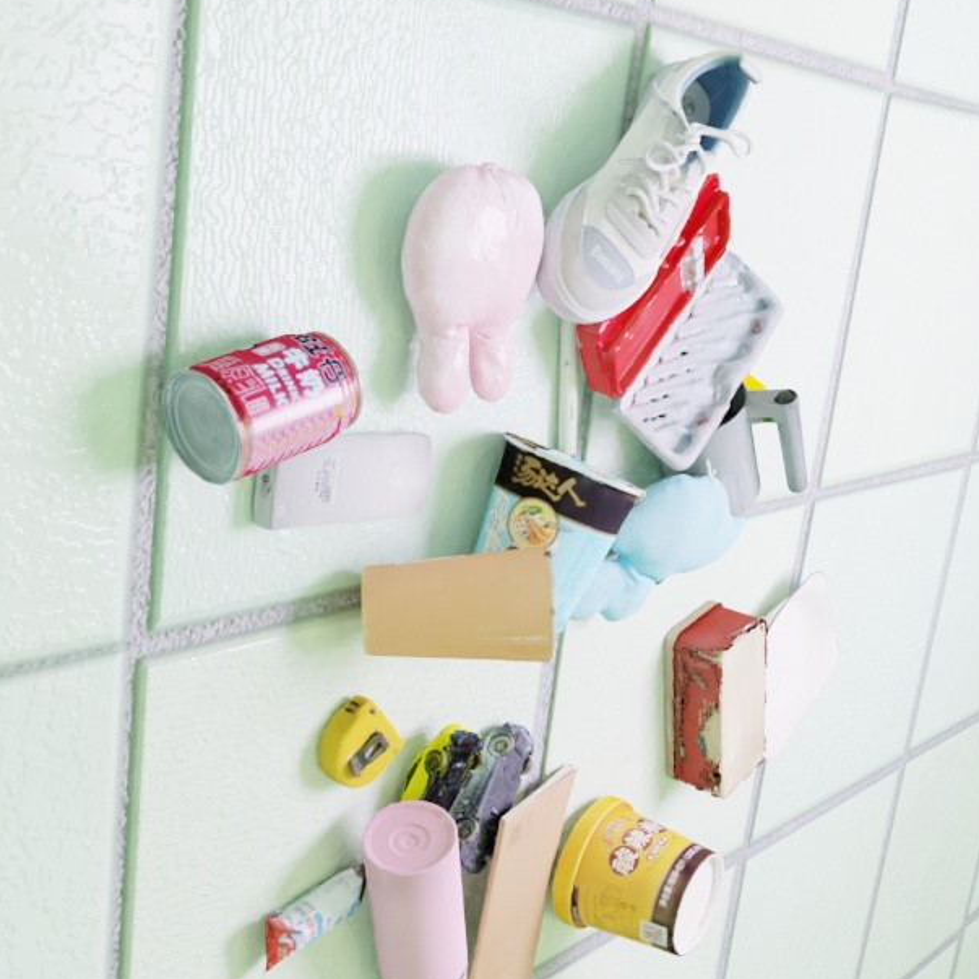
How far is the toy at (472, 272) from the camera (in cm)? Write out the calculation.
Opposite edges: (495, 165), (434, 412)
Real span ~ 16.3 cm
Span in pixels = sqrt((495 - 434)**2 + (412 - 165)**2) = 254 px
Focal length ~ 1490 px
Distance = focal length * real span / span in pixels = 1490 * 16.3 / 254 = 95.6 cm
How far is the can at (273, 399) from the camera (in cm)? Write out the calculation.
Opposite edges: (168, 438), (356, 371)
Real span ~ 11.2 cm
Span in pixels = sqrt((356 - 168)**2 + (438 - 371)**2) = 200 px
Distance = focal length * real span / span in pixels = 1490 * 11.2 / 200 = 83.4 cm
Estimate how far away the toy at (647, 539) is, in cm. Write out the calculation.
Opposite edges: (571, 619), (734, 513)
Real span ~ 15.5 cm
Span in pixels = sqrt((734 - 571)**2 + (619 - 513)**2) = 194 px
Distance = focal length * real span / span in pixels = 1490 * 15.5 / 194 = 119.0 cm
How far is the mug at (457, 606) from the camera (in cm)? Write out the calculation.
Opposite edges: (361, 606), (553, 606)
Real span ~ 12.6 cm
Span in pixels = 553 - 361 = 192 px
Distance = focal length * real span / span in pixels = 1490 * 12.6 / 192 = 97.8 cm
